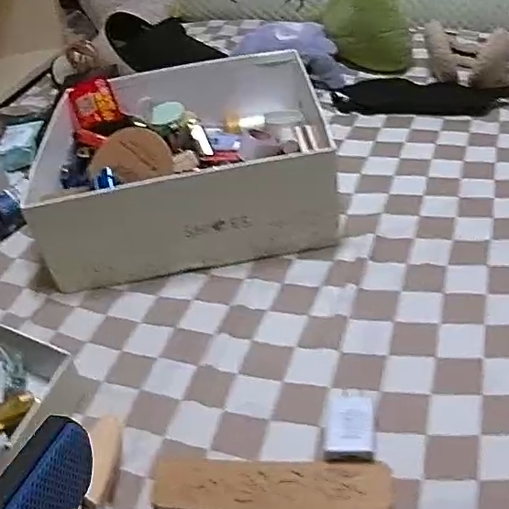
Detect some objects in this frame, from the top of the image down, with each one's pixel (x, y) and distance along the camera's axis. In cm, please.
white storage box: [231, 214]; 52.9 cm
wooden board: [105, 433]; 39.3 cm

